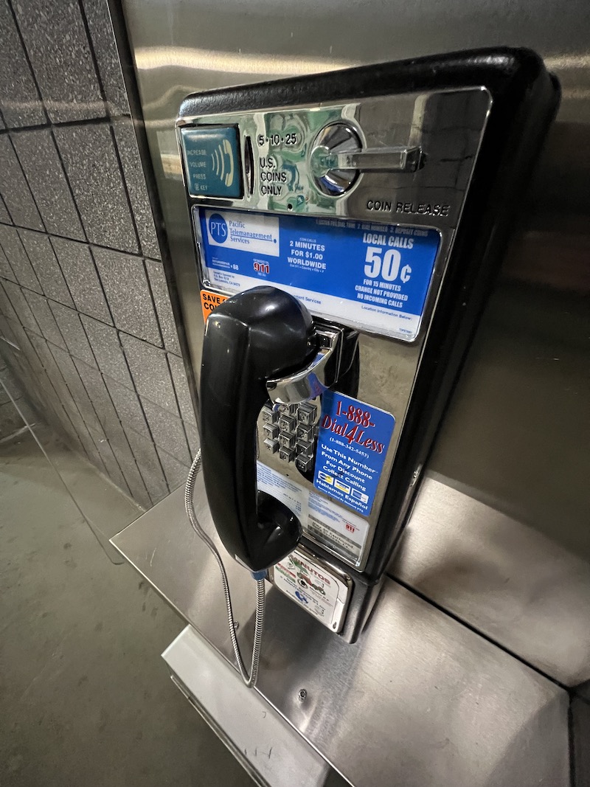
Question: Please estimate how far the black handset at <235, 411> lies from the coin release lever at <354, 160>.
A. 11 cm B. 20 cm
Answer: B

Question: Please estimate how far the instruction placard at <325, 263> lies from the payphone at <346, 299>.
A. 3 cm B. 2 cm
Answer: A

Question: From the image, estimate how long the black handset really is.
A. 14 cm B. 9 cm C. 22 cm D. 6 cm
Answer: C

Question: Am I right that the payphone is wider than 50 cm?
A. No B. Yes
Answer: A

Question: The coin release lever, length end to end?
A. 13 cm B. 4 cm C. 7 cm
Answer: C

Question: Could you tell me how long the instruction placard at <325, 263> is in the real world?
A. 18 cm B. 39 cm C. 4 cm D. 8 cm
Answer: A

